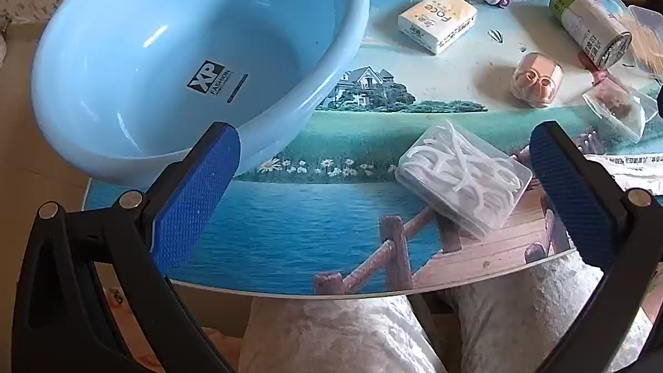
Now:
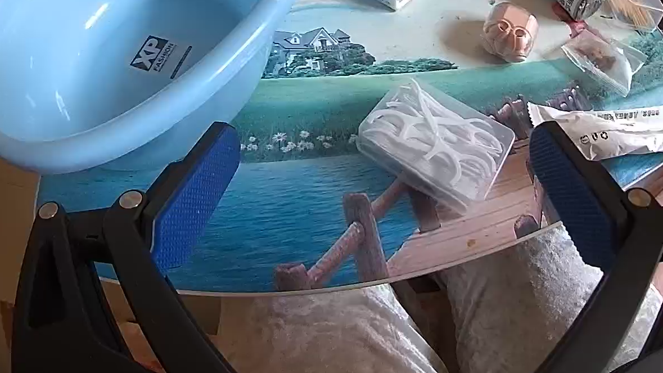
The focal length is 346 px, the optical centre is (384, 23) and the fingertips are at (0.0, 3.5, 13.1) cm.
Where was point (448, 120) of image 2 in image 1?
[476, 158]
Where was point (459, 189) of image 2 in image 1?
[481, 218]
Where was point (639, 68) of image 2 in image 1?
[653, 116]
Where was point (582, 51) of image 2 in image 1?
[601, 99]
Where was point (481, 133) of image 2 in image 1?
[503, 170]
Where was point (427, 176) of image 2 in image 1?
[454, 205]
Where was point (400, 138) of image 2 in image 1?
[434, 171]
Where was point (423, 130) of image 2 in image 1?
[454, 166]
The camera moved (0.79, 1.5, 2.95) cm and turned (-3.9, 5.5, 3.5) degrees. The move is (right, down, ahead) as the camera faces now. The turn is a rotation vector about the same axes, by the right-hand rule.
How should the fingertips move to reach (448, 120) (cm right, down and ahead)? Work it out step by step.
Match in image 1: (476, 158)
Lens distortion: too large to triangulate
Depth ≈ 18.5 cm
Right of the camera ≈ 3.6 cm
Down from the camera ≈ 5.4 cm
Offset = (right, down, depth) − fingertips = (3.6, 5.4, 18.5) − (0.0, 3.5, 13.1) = (3.6, 1.9, 5.4) cm
If I closed now, would that point be between the fingertips? no
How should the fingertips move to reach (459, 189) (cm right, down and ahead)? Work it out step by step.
Match in image 1: (481, 218)
Lens distortion: too large to triangulate
Depth ≈ 15.6 cm
Right of the camera ≈ 3.8 cm
Down from the camera ≈ 8.3 cm
Offset = (right, down, depth) − fingertips = (3.8, 8.3, 15.6) − (0.0, 3.5, 13.1) = (3.8, 4.8, 2.5) cm
If I closed now, would that point be between the fingertips? no
